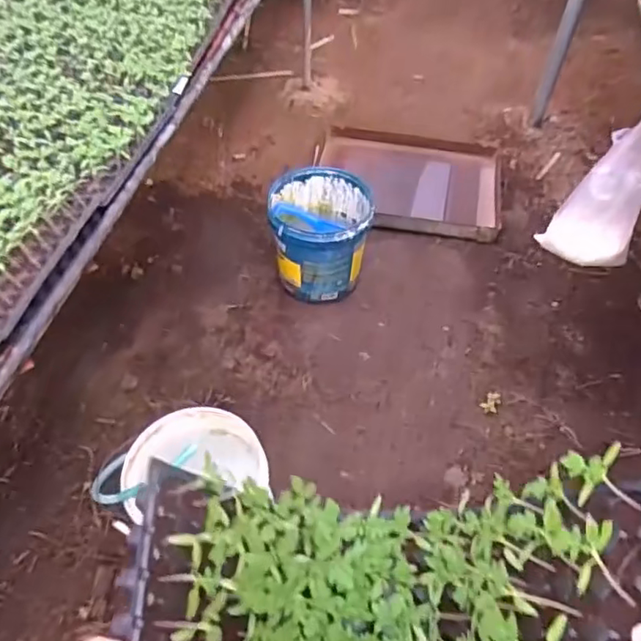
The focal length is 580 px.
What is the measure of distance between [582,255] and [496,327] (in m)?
0.444

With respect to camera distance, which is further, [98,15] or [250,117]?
[250,117]

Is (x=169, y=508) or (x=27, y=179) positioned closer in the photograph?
(x=169, y=508)

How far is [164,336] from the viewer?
174.6 cm

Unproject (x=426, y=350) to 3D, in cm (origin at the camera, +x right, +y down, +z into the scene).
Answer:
(32.5, 9.2, 175.9)

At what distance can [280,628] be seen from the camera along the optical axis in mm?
508

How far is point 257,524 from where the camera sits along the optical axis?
1.737 feet

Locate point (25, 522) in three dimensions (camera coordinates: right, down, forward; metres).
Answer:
(-0.736, 0.504, 1.433)

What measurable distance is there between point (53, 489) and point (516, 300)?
1.462 metres

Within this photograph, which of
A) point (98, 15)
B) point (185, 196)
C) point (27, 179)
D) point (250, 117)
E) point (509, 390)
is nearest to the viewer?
point (27, 179)

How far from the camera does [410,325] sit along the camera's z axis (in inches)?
71.27

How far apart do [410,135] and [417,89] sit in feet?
1.170

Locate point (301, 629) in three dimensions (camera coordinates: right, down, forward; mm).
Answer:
(-17, 279, 516)

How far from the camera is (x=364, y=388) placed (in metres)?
1.685

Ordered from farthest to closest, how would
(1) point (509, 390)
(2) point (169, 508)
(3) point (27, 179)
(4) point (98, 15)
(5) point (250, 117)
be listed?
(5) point (250, 117), (1) point (509, 390), (4) point (98, 15), (3) point (27, 179), (2) point (169, 508)

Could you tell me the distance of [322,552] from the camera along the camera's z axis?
55.2 cm

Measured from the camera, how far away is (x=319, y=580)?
544 mm

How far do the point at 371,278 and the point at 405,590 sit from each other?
142.9 centimetres

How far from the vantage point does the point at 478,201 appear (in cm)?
223.5

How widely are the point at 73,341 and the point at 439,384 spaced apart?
108.6 centimetres

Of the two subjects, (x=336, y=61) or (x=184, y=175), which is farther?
(x=336, y=61)

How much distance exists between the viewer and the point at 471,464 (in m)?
1.569

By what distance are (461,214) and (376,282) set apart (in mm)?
628
